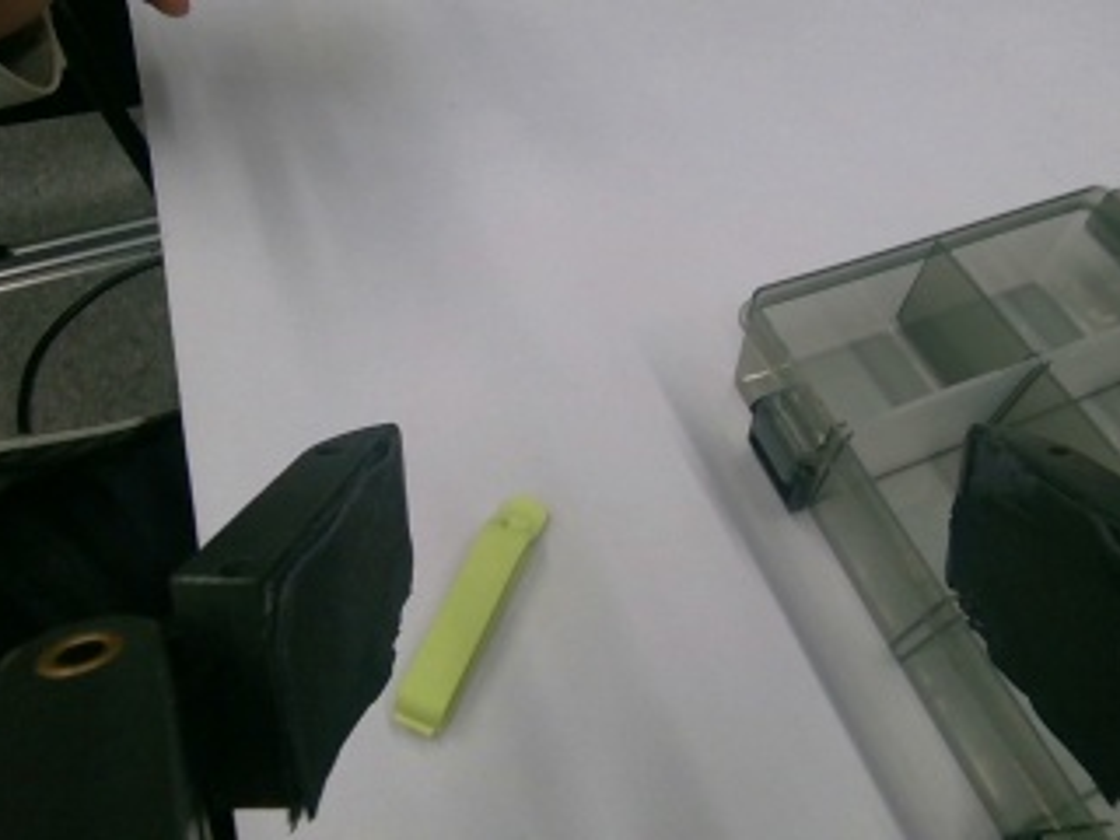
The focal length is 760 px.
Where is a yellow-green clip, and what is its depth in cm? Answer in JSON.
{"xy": [470, 610], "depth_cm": 19.3}
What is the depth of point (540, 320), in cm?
25.9
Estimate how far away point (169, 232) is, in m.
0.276
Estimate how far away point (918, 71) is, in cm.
33.9
